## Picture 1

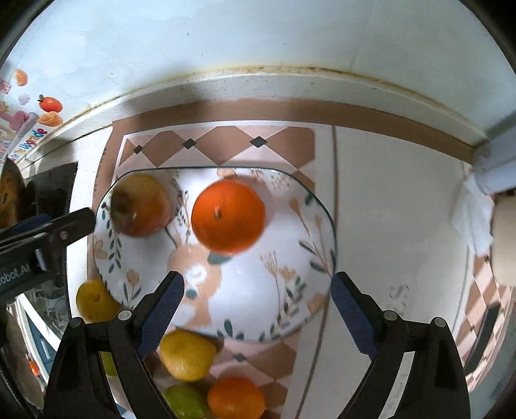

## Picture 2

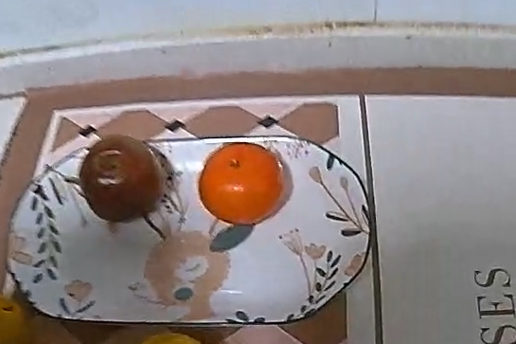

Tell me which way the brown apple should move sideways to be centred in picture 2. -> Right
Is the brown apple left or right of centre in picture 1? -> Left
